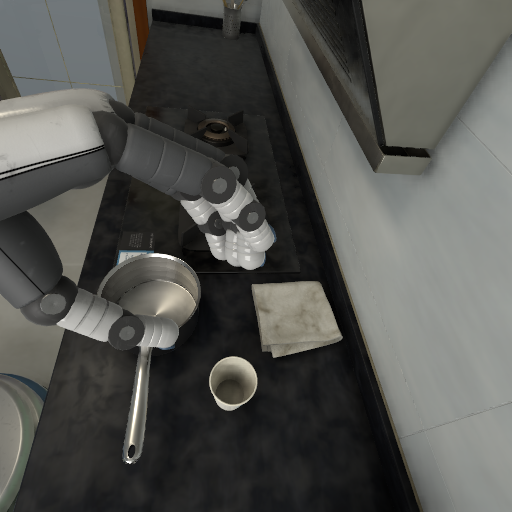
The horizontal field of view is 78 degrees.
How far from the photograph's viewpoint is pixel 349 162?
26.68 inches

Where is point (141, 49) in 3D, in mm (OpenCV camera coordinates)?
(-639, -1153, 1747)

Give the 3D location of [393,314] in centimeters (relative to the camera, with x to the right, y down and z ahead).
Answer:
(22.9, 9.8, 52.2)

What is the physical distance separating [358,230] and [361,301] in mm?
144

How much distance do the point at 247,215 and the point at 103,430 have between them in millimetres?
505

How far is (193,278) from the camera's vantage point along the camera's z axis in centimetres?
60.6

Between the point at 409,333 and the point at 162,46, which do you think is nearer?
the point at 409,333

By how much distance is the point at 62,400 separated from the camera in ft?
1.700

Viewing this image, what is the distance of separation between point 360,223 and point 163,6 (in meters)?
1.719

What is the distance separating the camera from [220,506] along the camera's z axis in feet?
1.519

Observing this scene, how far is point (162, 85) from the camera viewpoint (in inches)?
48.40

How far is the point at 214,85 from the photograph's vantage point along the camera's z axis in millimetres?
1292

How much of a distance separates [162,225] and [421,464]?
683 millimetres

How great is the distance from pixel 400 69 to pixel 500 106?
4.50 inches

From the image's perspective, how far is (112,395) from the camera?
0.533m

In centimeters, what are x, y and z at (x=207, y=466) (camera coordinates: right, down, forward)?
(-7.6, 33.0, 49.1)

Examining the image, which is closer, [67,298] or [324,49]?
[67,298]

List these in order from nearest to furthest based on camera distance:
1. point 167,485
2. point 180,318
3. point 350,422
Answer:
point 167,485 → point 350,422 → point 180,318

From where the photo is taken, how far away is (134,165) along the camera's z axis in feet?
0.432

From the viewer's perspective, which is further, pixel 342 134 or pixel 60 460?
pixel 342 134

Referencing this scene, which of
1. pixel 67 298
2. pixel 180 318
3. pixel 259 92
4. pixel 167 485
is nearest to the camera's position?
pixel 67 298

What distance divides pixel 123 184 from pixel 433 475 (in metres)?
0.892

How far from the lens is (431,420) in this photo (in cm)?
43.6
